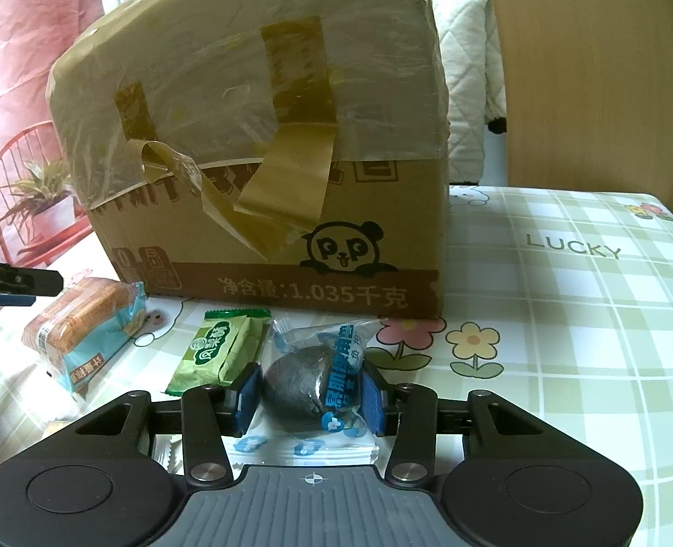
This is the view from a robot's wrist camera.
The distance between the lens and the dark egg packet at (307, 384) is 12 centimeters.
The range offset of the spot at (501, 202) beyond the spot at (129, 276) is 5 centimeters.
Comparing the spot at (459, 190) with the spot at (226, 344), the object at greater depth is the spot at (459, 190).
The distance from the camera to the spot at (586, 209) is 29 centimeters.
Looking through the camera, the spot at (473, 386) is about 16 centimeters away.
The direct distance between the spot at (501, 202) and the dark egg packet at (307, 384) works out to 30 centimeters.
